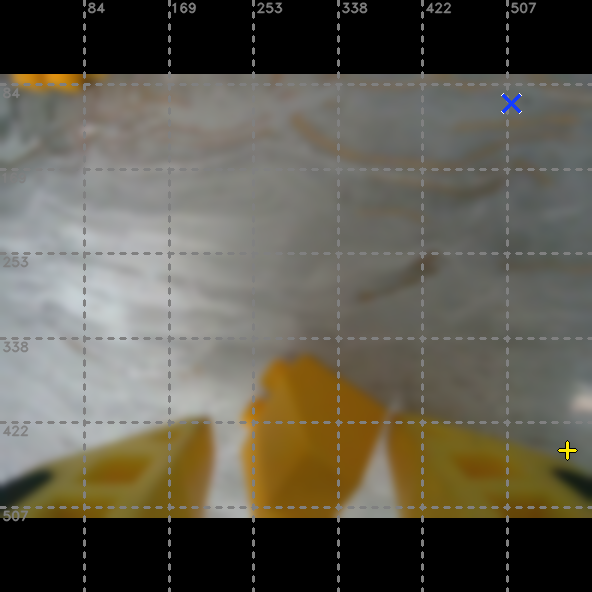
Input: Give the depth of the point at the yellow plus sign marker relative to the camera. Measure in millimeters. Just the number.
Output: 84
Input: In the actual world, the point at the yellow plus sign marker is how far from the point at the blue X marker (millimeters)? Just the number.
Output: 79
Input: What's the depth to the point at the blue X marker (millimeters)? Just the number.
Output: 74
